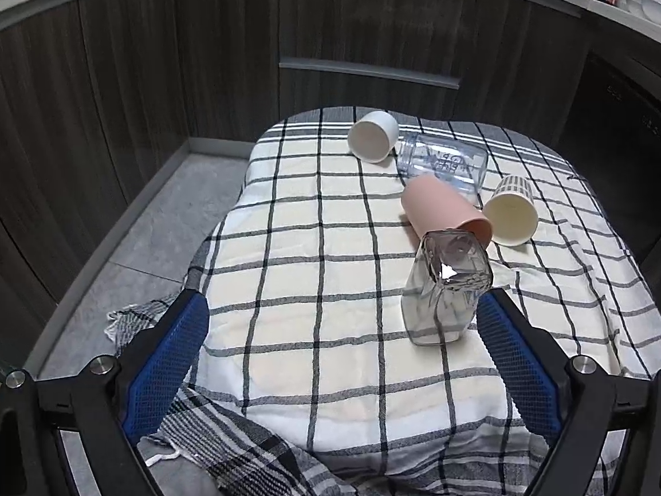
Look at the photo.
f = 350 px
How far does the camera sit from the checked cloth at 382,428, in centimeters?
about 23.9 cm

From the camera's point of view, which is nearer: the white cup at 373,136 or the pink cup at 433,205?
the pink cup

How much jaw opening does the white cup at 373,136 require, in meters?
about 0.067 m

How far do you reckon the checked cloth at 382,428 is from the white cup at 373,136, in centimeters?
about 39.2 cm

